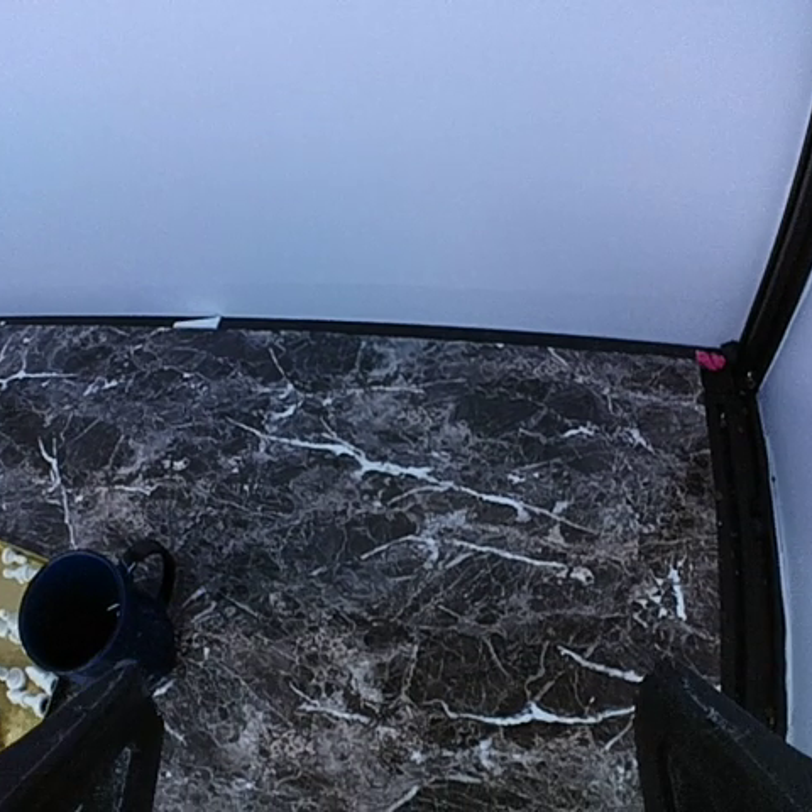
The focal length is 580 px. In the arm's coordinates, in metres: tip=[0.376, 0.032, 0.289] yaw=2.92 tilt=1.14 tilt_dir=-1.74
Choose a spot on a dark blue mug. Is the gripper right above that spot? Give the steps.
Dark blue mug: at (85, 616)
Going straight down, the gripper lands at: (454, 780)
Offset right in the picture ≈ -0.271 m
Offset up in the picture ≈ 0.100 m
Picture right, in the arm's axes = (cos(yaw), sin(yaw)) = (cos(2.92), sin(2.92)) = (-0.976, 0.220)
Picture up, in the arm's axes = (-sin(yaw), cos(yaw)) = (-0.220, -0.976)
Move = offset right × picture right + offset up × picture up = -0.271 × (-0.976, 0.220) + 0.100 × (-0.220, -0.976) = (0.242, -0.157) m
New position = tip + move = (0.376, 0.032) + (0.242, -0.157) = (0.618, -0.125) m
Length of the move = √(0.242² + (-0.157)²) = 0.288 m
Lined up (within 0.02 m)? 0.288 ≥ 0.02, so no
